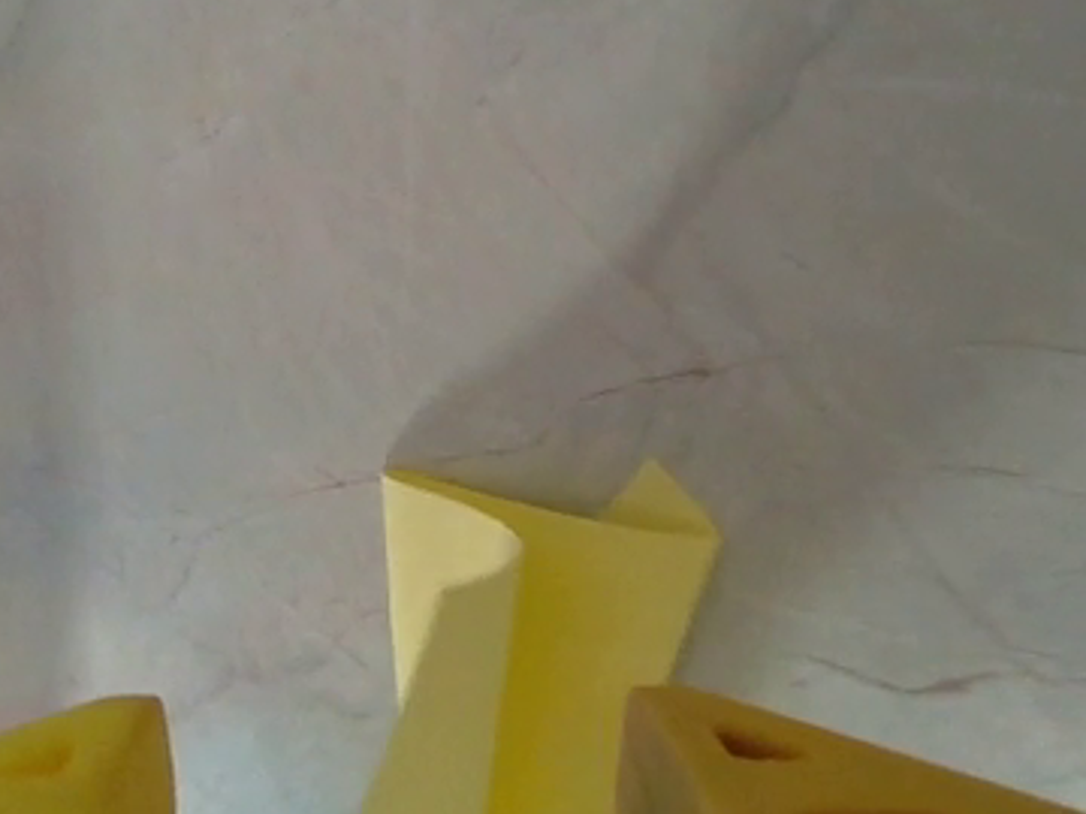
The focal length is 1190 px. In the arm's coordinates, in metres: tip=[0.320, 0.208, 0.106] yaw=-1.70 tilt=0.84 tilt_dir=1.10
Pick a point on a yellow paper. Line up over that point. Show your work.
Yellow paper: at (538, 616)
Going straight down, the gripper lands at: (913, 463)
Gap right in the image ≈ -0.060 m
Gap up in the image ≈ -0.041 m
Image right, in the arm's axes = (cos(yaw), sin(yaw)) = (cos(-1.70), sin(-1.70)) = (-0.129, -0.992)
Image up, in the arm's axes = (-sin(yaw), cos(yaw)) = (0.992, -0.129)
Move = gap right × image right + gap up × image up = -0.060 × (-0.129, -0.992) + (-0.041) × (0.992, -0.129) = (-0.033, 0.065) m
Target = tip + move = (0.320, 0.208) + (-0.033, 0.065) = (0.287, 0.273) m
Distance to move = √((-0.033)² + 0.065²) = 0.073 m
Lined up already (within 0.02 m)? 0.073 ≥ 0.02, so no
